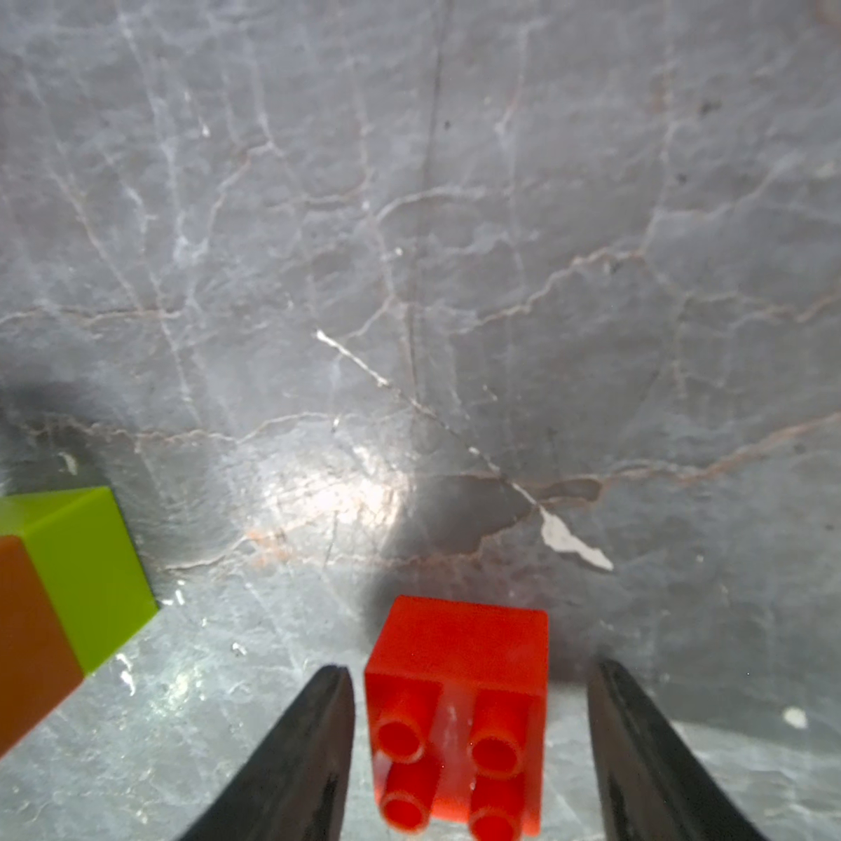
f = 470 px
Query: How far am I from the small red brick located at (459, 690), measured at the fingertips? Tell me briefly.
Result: The separation between the fingertips and the small red brick located at (459, 690) measures 0.6 in.
